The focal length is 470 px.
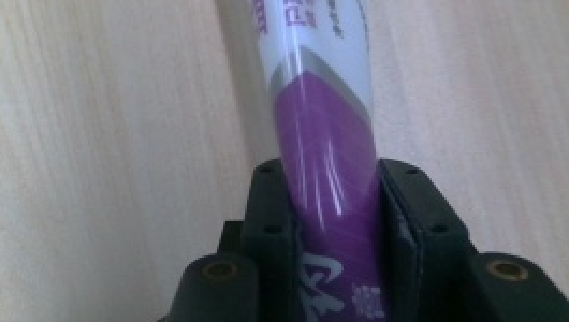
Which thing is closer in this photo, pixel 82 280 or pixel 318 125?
pixel 318 125

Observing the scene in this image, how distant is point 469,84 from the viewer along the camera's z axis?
118mm

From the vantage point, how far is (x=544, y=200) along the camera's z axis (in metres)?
0.118

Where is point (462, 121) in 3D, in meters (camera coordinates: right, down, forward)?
(0.045, -0.010, 0.118)

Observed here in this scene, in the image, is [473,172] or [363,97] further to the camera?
[473,172]

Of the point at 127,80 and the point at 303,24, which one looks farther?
the point at 127,80

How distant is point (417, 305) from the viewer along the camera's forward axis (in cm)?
7.7

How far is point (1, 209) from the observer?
0.375 feet

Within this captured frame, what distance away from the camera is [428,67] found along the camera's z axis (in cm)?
11.8

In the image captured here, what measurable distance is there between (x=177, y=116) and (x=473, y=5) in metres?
0.081

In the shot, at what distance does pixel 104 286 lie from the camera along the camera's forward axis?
0.376 ft

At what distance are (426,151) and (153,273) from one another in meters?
0.074

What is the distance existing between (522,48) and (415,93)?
31 mm

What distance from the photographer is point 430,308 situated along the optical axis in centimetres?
7.7

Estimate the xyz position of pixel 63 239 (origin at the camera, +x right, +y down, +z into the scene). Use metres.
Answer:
(-0.054, 0.019, 0.114)

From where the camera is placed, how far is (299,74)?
8.7 centimetres

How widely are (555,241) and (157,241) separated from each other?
0.330 feet

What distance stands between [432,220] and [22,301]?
0.322 feet

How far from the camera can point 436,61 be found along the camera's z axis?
0.389 ft

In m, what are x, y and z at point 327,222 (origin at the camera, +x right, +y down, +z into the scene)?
(0.008, 0.011, 0.085)

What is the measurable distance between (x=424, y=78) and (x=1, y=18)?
10.7 cm
